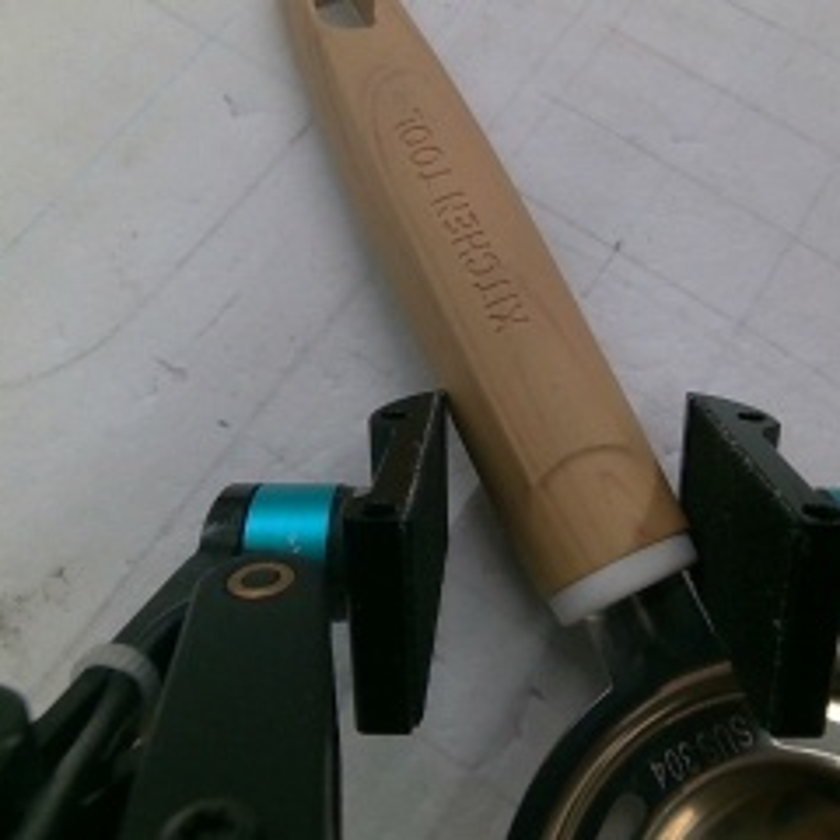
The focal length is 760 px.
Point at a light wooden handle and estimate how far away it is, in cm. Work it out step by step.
Location: (488, 299)
Endpoints: (409, 320), (551, 252)
Size in pixels = √((551 − 409)² + (320 − 252)²) = 157 px
True size ≈ 2.2 cm
Depth = focal length × true size ÷ size in pixels = 760 × 2.2 ÷ 157 = 10.6 cm
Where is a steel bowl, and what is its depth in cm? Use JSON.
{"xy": [698, 789], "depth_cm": 8.2}
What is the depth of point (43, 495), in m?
0.11
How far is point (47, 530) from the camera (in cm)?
10.7
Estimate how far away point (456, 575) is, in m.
0.11
